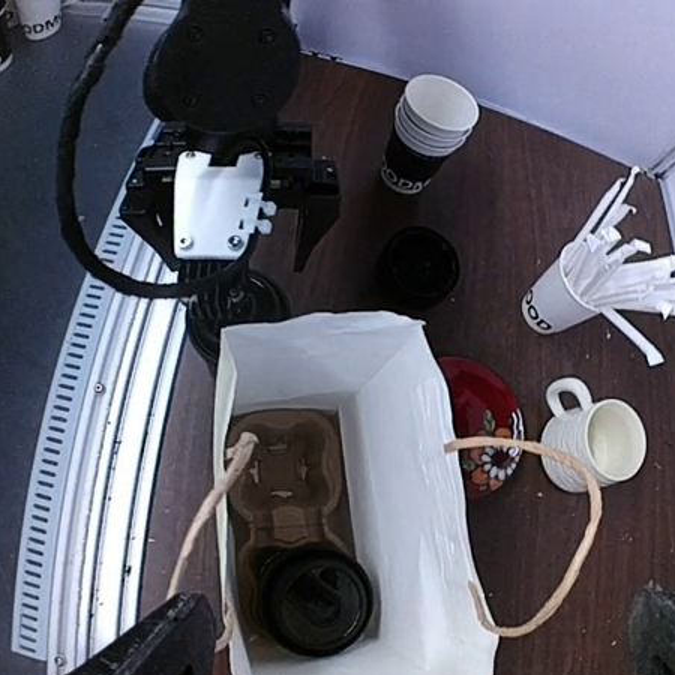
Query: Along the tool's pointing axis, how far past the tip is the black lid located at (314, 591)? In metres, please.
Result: 0.180m in the pointing direction.
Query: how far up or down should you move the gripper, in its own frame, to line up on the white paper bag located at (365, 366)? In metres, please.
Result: You'd move 0.056m down.
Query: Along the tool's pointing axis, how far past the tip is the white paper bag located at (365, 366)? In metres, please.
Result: 0.247m in the pointing direction.
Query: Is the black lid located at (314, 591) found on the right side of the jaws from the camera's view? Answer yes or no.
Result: No
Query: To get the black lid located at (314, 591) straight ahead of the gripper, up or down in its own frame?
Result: It's down.
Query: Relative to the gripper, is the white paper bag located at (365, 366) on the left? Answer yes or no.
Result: Yes
